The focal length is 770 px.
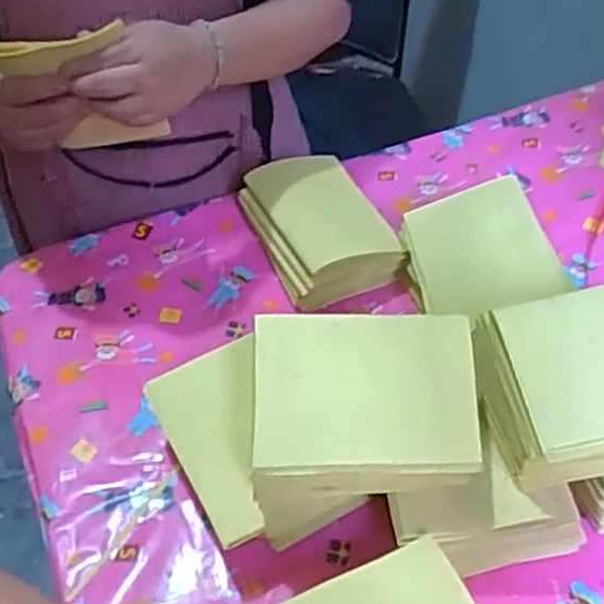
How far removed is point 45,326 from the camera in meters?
0.785

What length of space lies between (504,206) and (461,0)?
106.6 centimetres

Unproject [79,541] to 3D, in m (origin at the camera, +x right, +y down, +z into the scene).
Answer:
(-0.187, 0.201, 0.641)

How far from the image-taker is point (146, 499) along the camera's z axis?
0.666 meters

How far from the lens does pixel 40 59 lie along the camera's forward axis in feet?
2.074

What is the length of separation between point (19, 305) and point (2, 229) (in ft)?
3.760

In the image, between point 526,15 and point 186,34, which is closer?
point 186,34

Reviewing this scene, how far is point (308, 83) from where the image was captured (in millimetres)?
1502

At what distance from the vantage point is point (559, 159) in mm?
934

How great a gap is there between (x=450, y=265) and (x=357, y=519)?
0.244m

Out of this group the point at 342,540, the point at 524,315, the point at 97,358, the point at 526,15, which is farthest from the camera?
the point at 526,15

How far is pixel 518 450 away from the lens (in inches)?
22.27

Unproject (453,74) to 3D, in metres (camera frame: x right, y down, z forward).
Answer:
(0.331, -0.498, 1.717)

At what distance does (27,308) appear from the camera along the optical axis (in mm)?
802

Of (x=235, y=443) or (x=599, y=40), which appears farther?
(x=599, y=40)

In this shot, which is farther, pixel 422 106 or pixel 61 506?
pixel 422 106

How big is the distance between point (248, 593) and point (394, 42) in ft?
4.154

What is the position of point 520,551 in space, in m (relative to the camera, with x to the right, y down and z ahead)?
(0.171, 0.196, 0.608)

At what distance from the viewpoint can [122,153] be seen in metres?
0.836

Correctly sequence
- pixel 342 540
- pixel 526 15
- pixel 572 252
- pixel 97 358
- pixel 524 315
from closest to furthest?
pixel 524 315 < pixel 342 540 < pixel 97 358 < pixel 572 252 < pixel 526 15

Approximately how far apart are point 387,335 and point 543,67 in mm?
1337

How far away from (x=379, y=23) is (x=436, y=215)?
35.83 inches

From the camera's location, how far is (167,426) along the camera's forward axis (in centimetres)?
64.4
